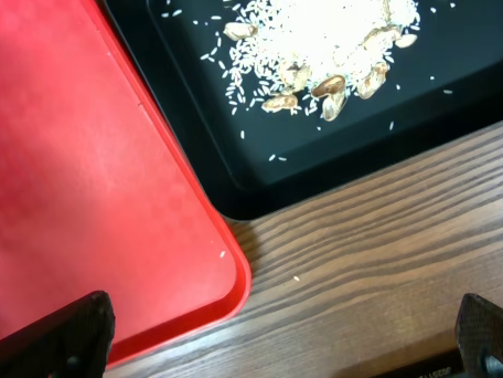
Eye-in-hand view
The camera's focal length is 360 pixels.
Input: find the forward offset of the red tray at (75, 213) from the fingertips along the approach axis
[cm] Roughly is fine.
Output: 19
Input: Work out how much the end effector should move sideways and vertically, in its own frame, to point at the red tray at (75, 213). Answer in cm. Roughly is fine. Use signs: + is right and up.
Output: [-18, -8]
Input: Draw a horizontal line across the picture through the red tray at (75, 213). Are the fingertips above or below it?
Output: below
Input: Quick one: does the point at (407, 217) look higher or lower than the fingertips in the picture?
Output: higher
